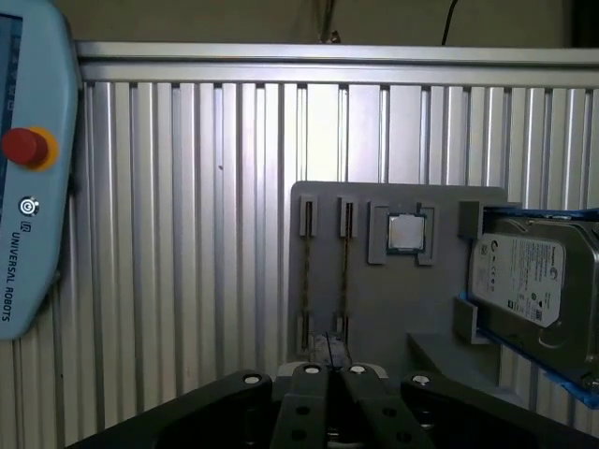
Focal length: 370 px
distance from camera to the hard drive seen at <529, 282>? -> 264 millimetres
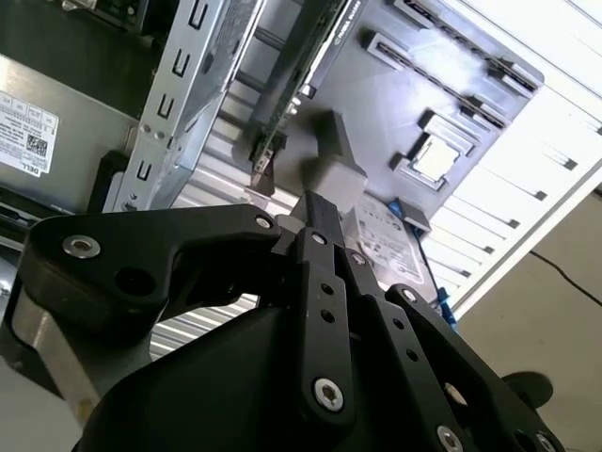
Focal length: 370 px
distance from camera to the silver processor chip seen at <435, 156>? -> 351 millimetres
